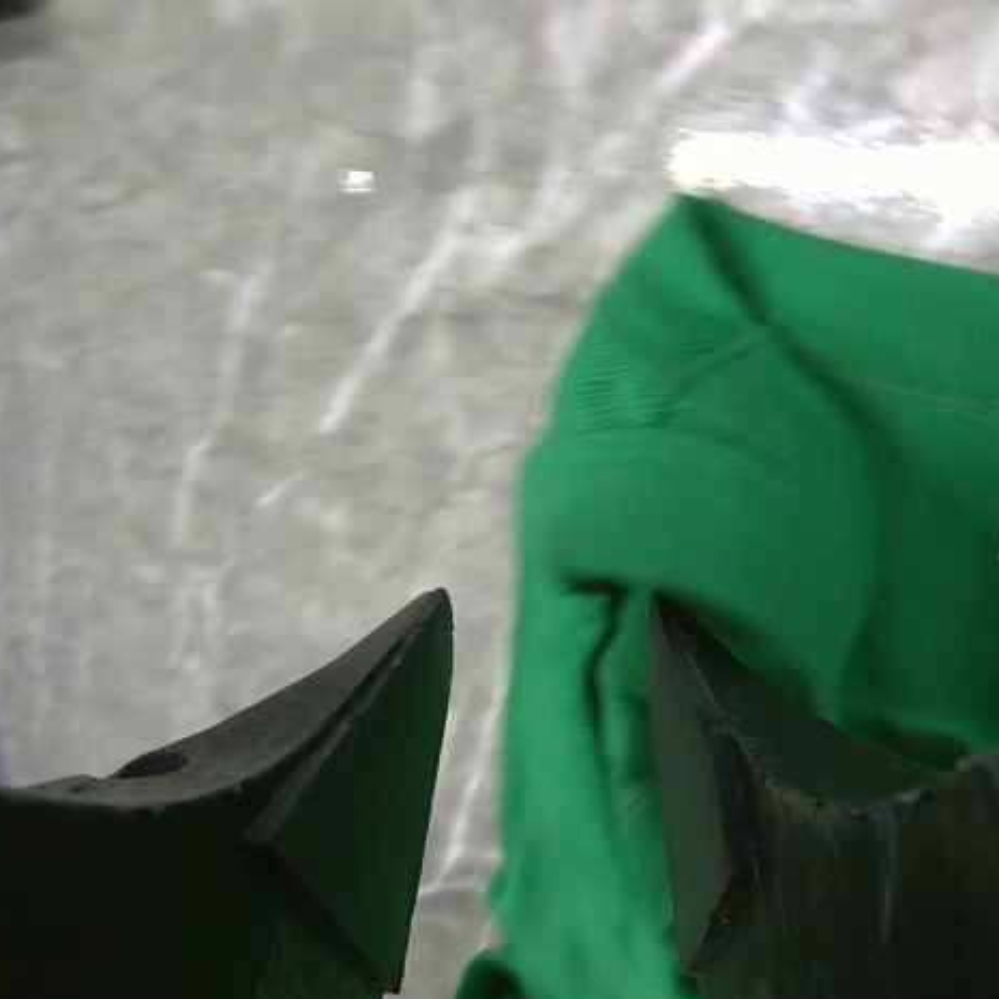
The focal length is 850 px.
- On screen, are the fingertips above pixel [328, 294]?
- no
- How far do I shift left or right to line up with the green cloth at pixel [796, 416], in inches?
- 1.6 inches right
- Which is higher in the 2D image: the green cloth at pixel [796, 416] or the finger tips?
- the green cloth at pixel [796, 416]
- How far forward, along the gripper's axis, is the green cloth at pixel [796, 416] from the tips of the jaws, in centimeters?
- roughly 1.9 centimeters
